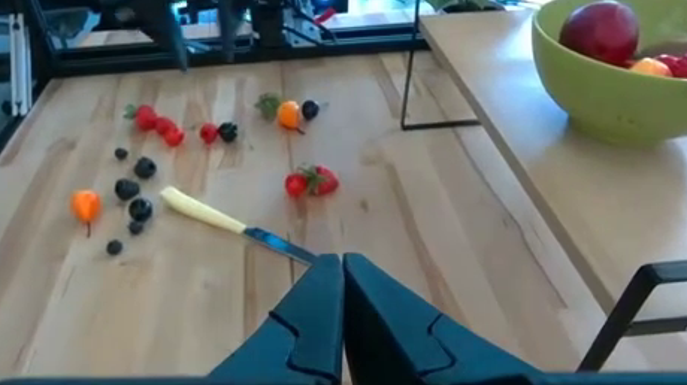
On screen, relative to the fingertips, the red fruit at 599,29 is higher.
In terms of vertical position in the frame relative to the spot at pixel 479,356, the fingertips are further up.
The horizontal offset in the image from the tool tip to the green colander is 0.18 meters to the right.
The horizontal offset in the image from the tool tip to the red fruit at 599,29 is 0.18 meters to the right.
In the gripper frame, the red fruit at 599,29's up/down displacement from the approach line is 0.05 meters up.
